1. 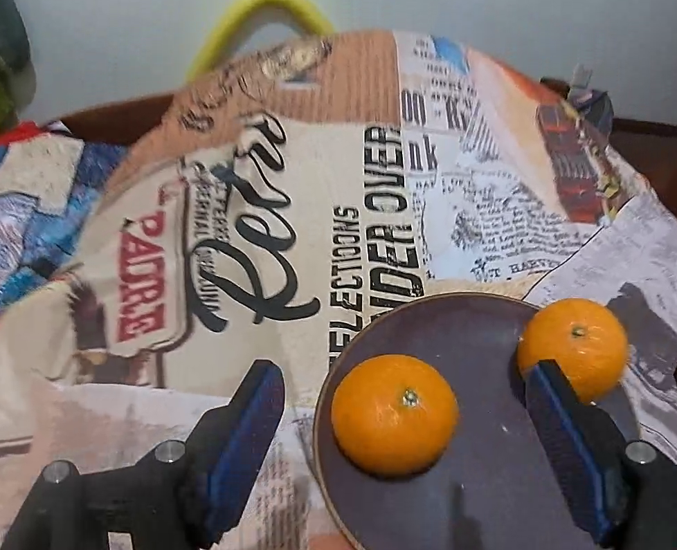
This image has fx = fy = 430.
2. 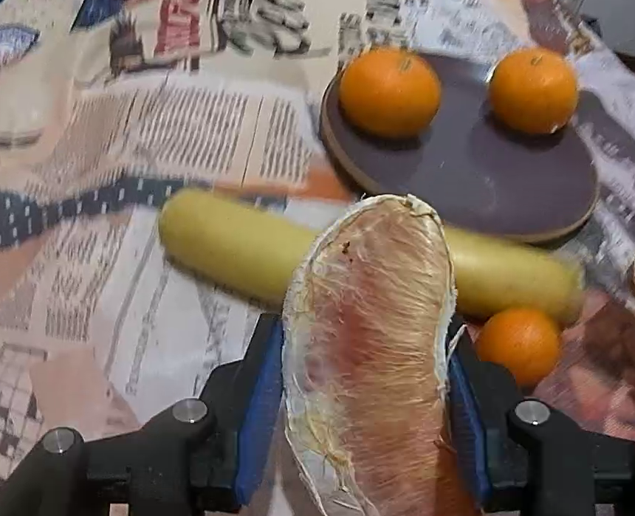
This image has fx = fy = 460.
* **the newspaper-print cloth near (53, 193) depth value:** 0.250 meters.
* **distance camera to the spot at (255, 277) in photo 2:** 0.183 meters.
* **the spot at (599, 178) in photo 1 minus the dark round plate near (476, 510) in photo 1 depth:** 0.212 meters.
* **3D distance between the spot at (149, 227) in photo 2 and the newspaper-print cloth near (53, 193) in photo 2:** 0.095 meters.
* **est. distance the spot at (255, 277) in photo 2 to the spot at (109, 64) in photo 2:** 0.248 meters.
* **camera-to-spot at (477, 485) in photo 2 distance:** 0.066 meters.
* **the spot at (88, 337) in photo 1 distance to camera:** 0.260 meters.
